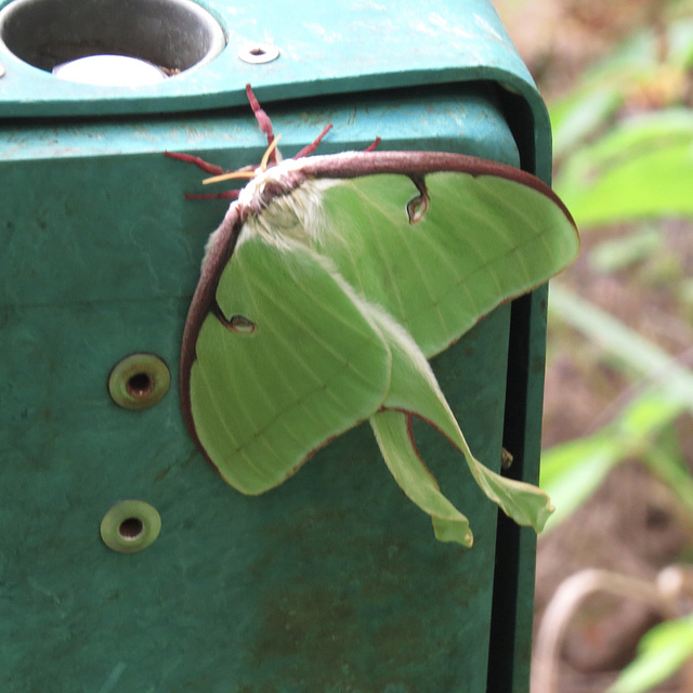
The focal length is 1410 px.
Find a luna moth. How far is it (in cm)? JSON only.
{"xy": [358, 311], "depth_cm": 27.6}
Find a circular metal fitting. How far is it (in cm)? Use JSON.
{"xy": [139, 381], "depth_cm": 28.5}
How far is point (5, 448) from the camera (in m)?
0.28
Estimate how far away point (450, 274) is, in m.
0.28
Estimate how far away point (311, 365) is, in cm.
28.1
